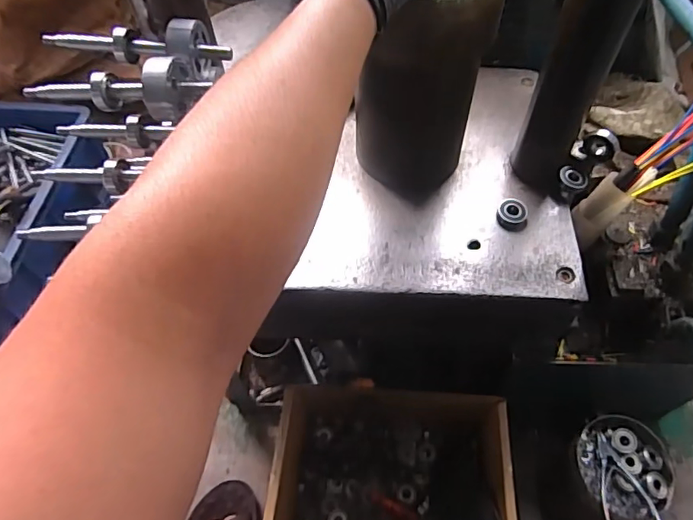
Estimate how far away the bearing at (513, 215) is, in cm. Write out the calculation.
Edge pixels: (512, 198), (512, 232)
Physical span: about 3.9 cm
Span in pixels = 232 - 198 = 34 px
Focal length: about 510 px
Distance from the camera = focal length * physical span / span in pixels = 510 * 3.9 / 34 = 58.5 cm
